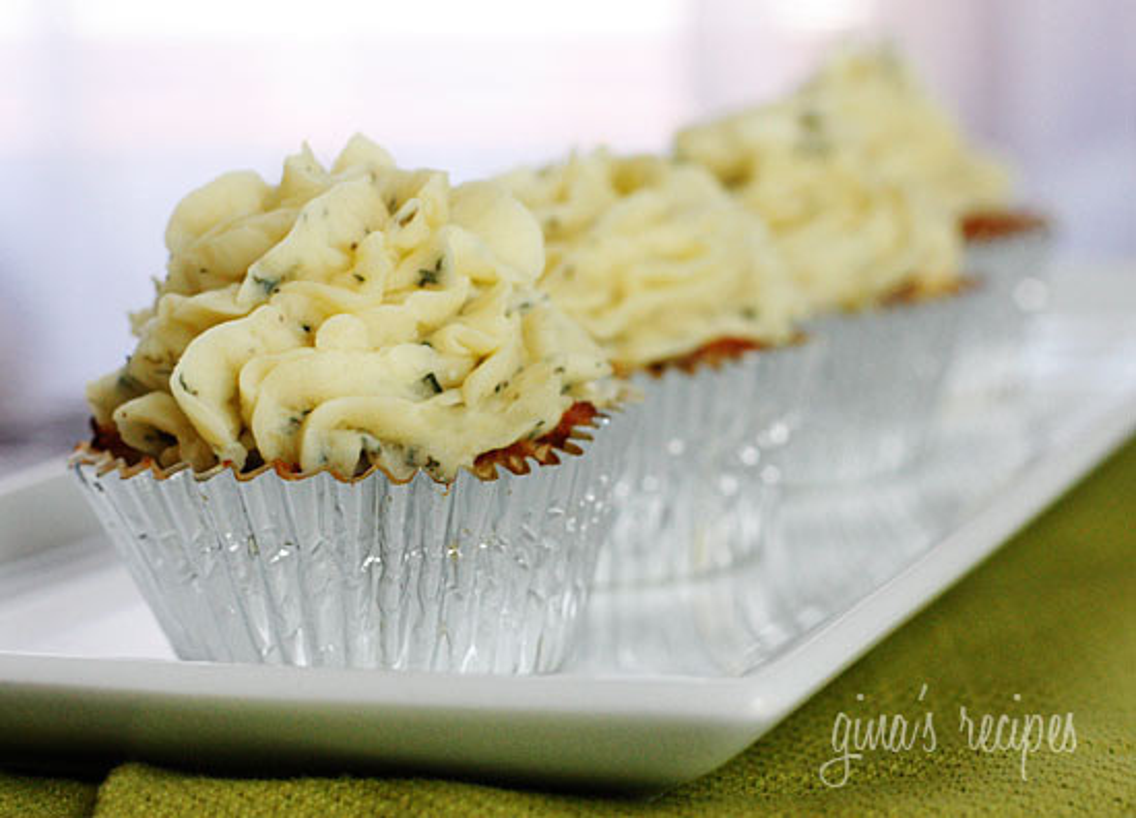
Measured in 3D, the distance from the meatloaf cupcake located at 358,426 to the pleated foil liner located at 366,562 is 1.7 centimetres.
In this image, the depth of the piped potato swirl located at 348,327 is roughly 26.8 centimetres.
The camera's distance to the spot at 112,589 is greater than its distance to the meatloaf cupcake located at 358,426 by 4.6 centimetres.
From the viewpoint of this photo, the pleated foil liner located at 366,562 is 26.9 centimetres away.
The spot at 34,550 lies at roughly 32.2 centimetres from the camera.
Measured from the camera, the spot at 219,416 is 26.3 centimetres away.
